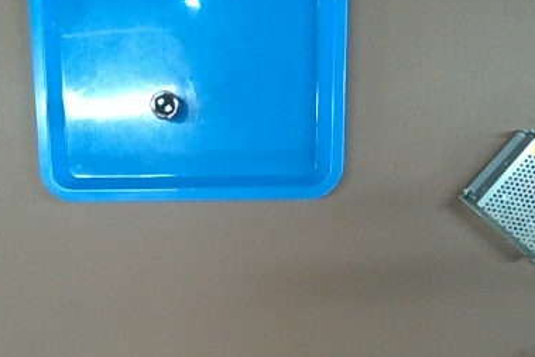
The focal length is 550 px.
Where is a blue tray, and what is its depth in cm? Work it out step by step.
Position in the image: (189, 59)
Edges: (34, 74), (344, 69)
Apparent size = sqrt((344 - 34)**2 + (74 - 69)**2) = 310 px
Real size ~ 33.4 cm
Depth = focal length * real size / apparent size = 550 * 33.4 / 310 = 59.3 cm
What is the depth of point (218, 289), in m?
0.652
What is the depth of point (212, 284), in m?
0.651
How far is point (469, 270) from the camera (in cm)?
64.0
